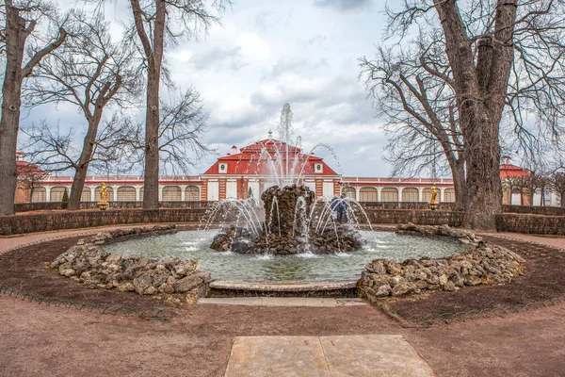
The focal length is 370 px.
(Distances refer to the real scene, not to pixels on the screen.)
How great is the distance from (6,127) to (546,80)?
21065 millimetres

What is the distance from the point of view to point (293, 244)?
867cm

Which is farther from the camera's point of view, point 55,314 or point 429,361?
point 55,314

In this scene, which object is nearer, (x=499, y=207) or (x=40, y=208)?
(x=499, y=207)

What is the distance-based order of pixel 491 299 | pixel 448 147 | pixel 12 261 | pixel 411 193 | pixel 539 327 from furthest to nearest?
pixel 411 193 → pixel 448 147 → pixel 12 261 → pixel 491 299 → pixel 539 327

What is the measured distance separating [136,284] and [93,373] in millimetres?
2307

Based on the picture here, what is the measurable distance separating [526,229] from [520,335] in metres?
11.4

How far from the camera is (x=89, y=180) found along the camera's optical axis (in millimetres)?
38688

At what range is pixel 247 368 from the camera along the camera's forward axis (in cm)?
284

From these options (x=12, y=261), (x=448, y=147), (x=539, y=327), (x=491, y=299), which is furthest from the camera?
(x=448, y=147)

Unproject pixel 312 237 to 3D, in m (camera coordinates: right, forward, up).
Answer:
(0.74, 9.20, -1.24)

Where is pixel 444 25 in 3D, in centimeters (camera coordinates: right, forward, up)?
(647, 1463, 647)

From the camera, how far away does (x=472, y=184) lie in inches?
547

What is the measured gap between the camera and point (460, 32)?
1392 cm

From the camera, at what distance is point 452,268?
5.54 meters

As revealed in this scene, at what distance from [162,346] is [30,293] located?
266 centimetres

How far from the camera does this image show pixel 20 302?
4609mm

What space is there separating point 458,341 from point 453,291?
173cm

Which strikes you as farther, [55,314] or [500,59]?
[500,59]

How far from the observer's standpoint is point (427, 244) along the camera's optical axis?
10.3 meters

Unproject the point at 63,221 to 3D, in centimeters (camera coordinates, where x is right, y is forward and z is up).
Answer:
(-849, 1426, -126)

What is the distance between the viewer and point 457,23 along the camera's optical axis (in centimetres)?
1394

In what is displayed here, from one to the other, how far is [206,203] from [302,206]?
20.1 m
